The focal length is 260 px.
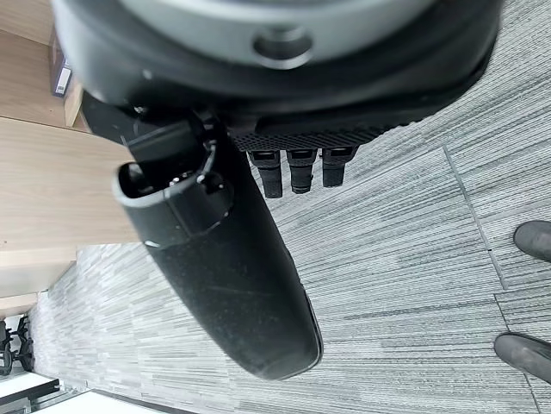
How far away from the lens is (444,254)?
0.56 m

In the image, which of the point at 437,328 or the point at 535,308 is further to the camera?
the point at 437,328

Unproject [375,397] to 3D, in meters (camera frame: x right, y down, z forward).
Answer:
(0.265, 0.458, 0.666)

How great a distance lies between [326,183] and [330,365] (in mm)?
746

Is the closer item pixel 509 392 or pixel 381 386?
pixel 509 392

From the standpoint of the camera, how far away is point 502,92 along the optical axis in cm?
49.6

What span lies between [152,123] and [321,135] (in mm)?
43

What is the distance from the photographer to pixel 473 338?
0.53 metres

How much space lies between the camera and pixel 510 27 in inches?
19.02

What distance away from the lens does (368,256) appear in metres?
0.68

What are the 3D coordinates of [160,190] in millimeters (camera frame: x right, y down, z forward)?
(-29, -7, 69)

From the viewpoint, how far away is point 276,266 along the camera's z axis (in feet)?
0.27

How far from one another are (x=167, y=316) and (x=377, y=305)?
1.18 meters

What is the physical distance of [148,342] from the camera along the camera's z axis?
1.60 m

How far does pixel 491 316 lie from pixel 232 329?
0.64m

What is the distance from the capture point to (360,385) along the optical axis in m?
0.69

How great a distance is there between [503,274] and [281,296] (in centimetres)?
61.2

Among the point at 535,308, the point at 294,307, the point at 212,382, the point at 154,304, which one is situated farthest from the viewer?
the point at 154,304

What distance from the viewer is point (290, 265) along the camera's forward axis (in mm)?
91

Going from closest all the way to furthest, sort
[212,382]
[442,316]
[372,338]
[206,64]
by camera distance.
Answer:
[206,64] < [442,316] < [372,338] < [212,382]

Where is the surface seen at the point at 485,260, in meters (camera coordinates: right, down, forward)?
(0.424, 0.087, 0.519)

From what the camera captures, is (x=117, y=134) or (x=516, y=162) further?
(x=516, y=162)

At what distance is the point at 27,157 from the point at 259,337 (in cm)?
113.7
